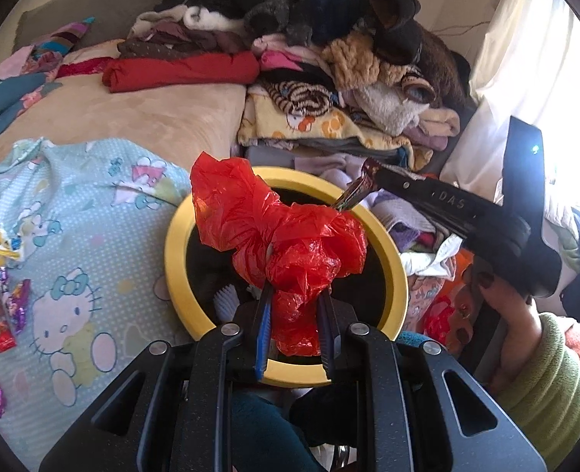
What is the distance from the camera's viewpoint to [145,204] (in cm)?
24.6

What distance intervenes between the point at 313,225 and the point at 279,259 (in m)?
0.02

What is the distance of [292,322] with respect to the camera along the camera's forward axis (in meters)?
0.10

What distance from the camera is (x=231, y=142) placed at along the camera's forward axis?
69.1cm

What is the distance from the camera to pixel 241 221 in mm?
129

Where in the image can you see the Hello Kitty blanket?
(80,230)

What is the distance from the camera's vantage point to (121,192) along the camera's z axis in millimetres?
238

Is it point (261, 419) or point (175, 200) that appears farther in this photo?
point (175, 200)

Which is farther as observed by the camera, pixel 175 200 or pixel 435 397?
pixel 175 200

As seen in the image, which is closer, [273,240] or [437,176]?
[273,240]

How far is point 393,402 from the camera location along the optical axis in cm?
4.5

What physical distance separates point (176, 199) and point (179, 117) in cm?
26.4

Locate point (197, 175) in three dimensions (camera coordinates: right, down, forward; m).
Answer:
(-0.061, -0.039, 0.144)

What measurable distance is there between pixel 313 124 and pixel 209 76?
15.13 inches

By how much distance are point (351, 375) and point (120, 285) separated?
217mm

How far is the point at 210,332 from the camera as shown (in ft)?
0.24

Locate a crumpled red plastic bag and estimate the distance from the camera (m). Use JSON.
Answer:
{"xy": [276, 230], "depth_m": 0.110}

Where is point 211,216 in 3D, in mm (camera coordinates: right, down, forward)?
(-47, -12, 137)

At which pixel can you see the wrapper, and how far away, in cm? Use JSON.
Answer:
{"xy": [355, 189], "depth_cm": 21.6}

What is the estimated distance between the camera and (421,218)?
23.25 inches
